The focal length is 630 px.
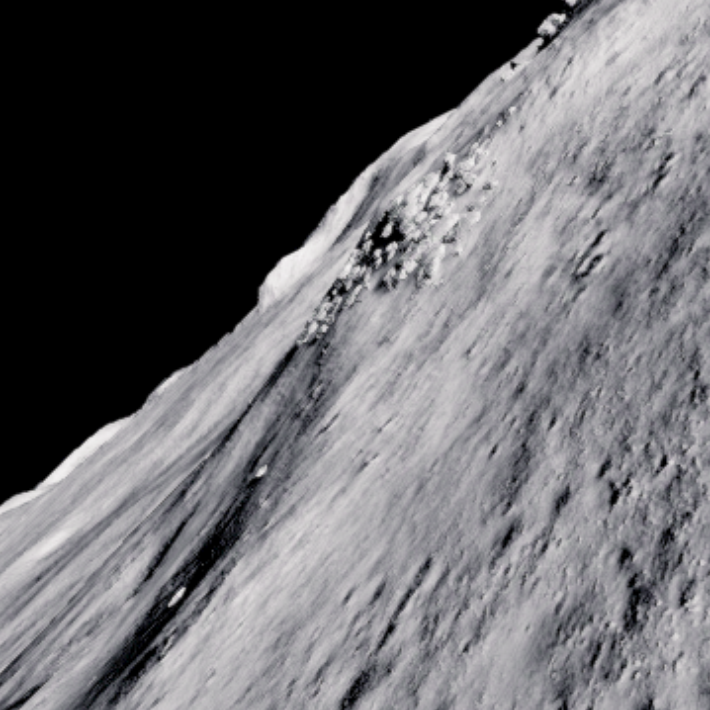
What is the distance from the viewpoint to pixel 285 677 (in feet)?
45.0

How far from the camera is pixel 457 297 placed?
2223 centimetres

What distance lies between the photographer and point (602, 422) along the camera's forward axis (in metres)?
11.4

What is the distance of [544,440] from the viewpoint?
12.5 metres

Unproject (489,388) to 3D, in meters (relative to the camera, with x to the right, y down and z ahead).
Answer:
(3.50, 0.81, 15.89)

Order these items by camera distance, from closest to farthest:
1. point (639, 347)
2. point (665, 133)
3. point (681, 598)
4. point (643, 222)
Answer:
point (681, 598) < point (639, 347) < point (643, 222) < point (665, 133)

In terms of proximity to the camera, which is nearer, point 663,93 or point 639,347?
point 639,347

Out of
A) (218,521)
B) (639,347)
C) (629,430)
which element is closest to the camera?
(629,430)

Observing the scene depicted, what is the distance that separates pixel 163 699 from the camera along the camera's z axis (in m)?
17.0

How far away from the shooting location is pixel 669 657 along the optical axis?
7.36 meters

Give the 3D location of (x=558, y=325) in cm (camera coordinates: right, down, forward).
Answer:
(513, -78, 1529)

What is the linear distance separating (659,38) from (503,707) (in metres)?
24.6

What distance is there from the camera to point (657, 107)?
19.4 metres

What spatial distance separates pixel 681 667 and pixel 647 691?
49cm

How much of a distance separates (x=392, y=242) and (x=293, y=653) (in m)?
22.7

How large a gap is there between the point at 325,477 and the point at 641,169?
1327 centimetres

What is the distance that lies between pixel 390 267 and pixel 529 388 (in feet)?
57.1

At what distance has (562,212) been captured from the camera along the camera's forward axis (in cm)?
1978

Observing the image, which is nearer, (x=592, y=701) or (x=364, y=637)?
(x=592, y=701)

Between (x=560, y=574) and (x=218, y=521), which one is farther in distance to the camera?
(x=218, y=521)

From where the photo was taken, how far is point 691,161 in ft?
51.1

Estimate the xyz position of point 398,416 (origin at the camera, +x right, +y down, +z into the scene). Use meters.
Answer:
(1.43, 1.79, 19.28)

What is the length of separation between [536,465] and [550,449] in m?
0.41
